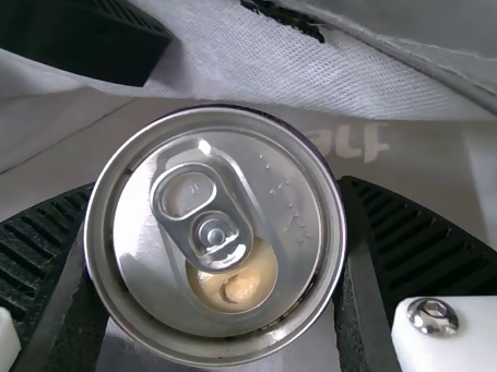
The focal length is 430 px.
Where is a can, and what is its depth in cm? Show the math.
Location: (216, 230)
Edge pixels: (84, 236), (345, 236)
Apparent span = 345 − 84 = 261 px
True span ≈ 5.4 cm
Depth = focal length × true span / apparent span = 430 × 5.4 / 261 = 8.9 cm
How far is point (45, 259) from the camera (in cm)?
8.6
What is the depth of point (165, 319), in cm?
9.0
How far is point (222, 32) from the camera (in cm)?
14.9
